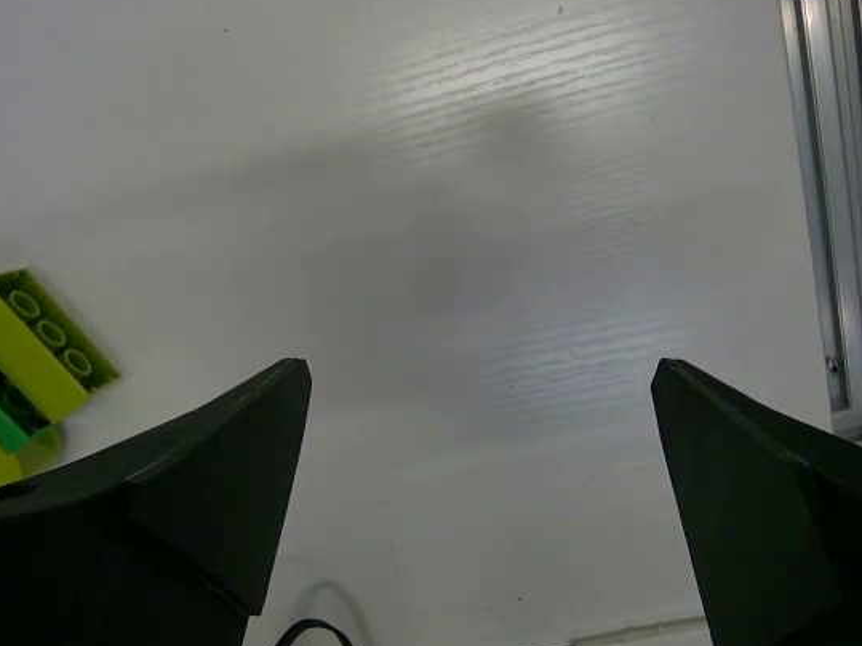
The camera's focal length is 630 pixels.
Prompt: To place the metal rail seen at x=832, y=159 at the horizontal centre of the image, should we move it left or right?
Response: left

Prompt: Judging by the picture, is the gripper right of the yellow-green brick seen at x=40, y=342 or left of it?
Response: right

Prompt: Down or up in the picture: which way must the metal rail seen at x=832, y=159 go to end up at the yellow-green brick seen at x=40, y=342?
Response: down

